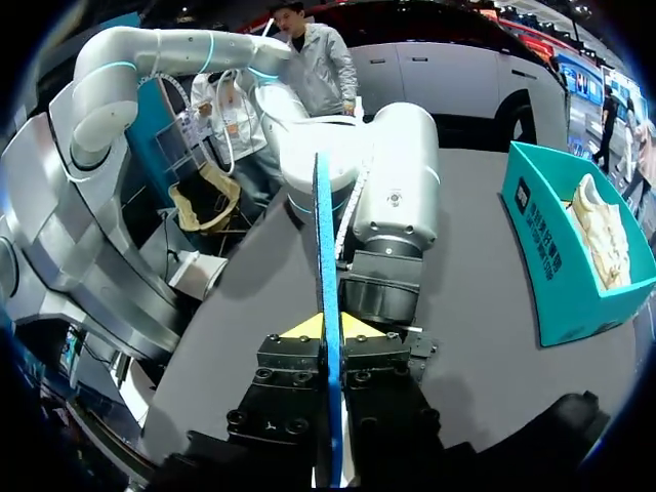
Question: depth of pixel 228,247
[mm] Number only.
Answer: 1804

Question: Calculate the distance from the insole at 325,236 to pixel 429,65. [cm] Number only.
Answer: 238.1

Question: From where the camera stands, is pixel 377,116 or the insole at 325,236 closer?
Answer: insole at 325,236

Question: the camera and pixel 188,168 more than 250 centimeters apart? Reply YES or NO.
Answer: NO

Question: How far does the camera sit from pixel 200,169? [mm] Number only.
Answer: 1758

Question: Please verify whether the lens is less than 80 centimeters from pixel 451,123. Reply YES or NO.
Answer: NO

